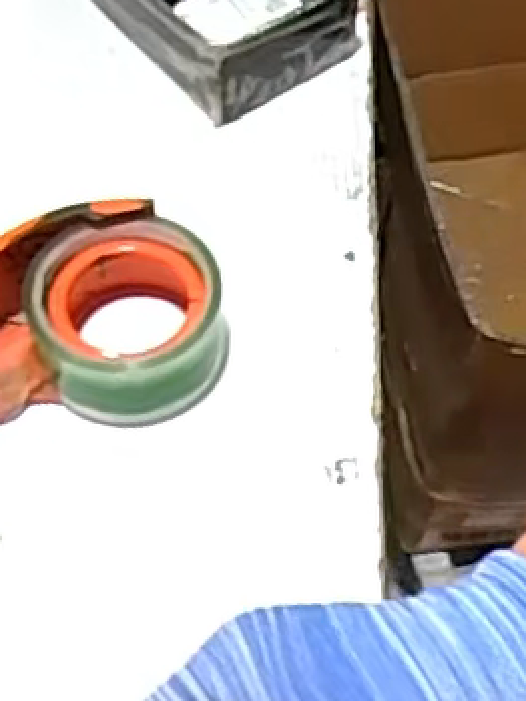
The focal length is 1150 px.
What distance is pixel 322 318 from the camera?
1.899 ft

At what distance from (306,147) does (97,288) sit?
147mm

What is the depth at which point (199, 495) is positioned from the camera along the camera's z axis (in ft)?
1.728

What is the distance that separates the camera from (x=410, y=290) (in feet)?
3.370

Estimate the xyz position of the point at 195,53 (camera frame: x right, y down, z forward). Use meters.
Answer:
(-0.035, -0.157, 0.607)

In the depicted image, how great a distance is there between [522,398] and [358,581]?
416 mm

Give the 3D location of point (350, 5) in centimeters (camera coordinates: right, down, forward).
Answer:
(4.8, -18.9, 62.9)

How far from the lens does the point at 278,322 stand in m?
0.583

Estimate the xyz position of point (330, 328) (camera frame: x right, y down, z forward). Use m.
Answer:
(0.034, -0.011, 0.573)

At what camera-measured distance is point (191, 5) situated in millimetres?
671

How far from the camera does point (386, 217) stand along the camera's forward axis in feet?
3.314

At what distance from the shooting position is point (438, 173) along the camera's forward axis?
1.379m

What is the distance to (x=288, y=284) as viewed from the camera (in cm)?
59.4

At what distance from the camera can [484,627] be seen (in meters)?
0.274

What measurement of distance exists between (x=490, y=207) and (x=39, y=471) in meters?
0.978
